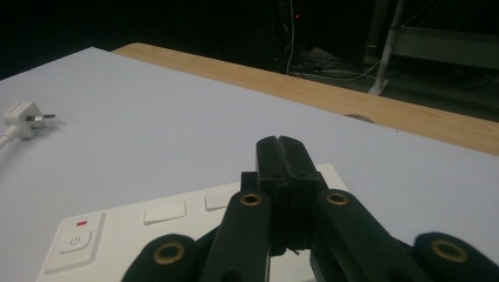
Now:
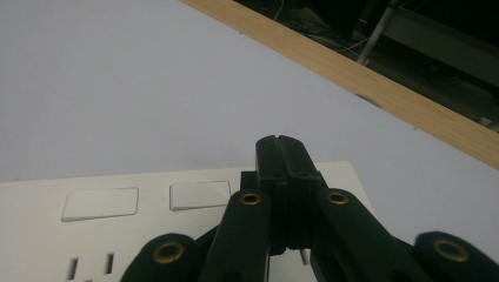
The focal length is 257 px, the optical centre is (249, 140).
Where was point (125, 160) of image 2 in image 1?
[175, 190]
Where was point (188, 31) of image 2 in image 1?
[208, 96]
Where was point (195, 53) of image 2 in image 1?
[215, 110]
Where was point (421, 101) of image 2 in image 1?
[410, 108]
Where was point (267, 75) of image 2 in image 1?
[270, 115]
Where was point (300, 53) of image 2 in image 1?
[298, 92]
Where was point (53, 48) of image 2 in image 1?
[120, 128]
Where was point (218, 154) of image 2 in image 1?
[238, 177]
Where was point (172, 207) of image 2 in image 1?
[207, 209]
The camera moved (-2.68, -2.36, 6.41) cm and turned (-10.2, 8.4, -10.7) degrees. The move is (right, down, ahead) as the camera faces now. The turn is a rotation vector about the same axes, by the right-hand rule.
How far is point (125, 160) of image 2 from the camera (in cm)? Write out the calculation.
In image 1: (175, 190)
Lens distortion: small
Without the rotation = (175, 190) rotated by (10.2, -8.4, 10.7) degrees = (129, 127)
Parallax in y = 127 − 160 = -33 px
Pixels from centre = 127 − 140 = -13 px
Depth = (focal length × move down − pixels from centre × move ahead) ÷ parallax = (257 × (-2.36) − (-13) × 6.41) ÷ (-33) = (-606.52 − (-83.33)) ÷ (-33) = -523.19 ÷ (-33) = 15.9 cm
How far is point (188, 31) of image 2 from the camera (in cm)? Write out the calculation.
In image 1: (208, 96)
Lens distortion: small
Without the rotation = (208, 96) rotated by (10.2, -8.4, 10.7) degrees = (179, 33)
Parallax in x = 179 − 188 = -9 px, too small to triangulate
Estimated depth ≈ 27.1 cm
